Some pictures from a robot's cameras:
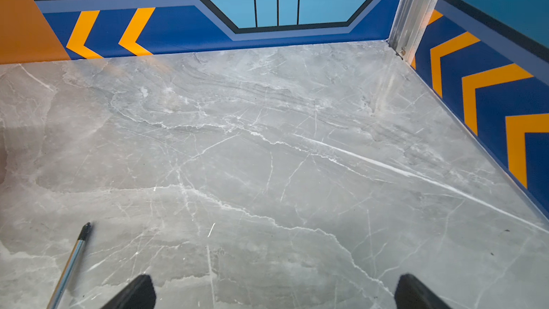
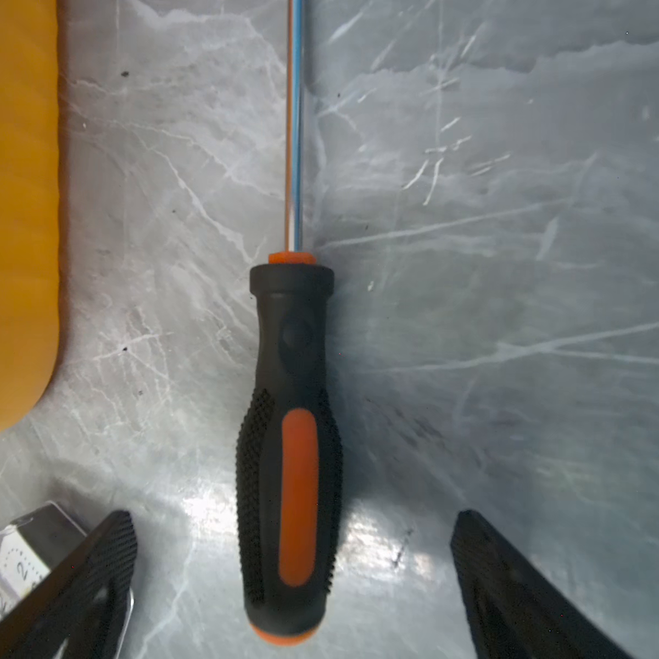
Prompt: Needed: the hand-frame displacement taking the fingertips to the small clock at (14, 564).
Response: 10.4cm left; 4.9cm down; 2.3cm forward

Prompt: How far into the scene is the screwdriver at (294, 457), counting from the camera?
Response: around 9.7cm

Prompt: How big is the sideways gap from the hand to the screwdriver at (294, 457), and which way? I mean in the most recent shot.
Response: 0.1cm left

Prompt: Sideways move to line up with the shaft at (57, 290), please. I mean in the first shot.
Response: 15.4cm left

